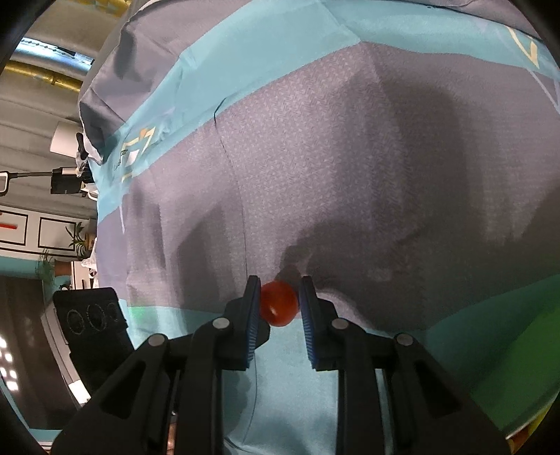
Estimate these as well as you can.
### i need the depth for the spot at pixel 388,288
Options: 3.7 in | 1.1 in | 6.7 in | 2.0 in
3.7 in

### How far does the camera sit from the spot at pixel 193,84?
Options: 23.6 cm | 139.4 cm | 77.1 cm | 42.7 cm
23.6 cm

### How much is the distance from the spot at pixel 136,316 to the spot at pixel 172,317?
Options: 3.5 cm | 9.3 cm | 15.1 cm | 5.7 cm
5.7 cm

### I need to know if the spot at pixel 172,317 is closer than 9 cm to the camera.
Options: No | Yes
No

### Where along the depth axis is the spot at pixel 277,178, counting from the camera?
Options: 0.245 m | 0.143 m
0.143 m

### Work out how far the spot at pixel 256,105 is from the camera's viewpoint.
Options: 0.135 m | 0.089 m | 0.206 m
0.135 m

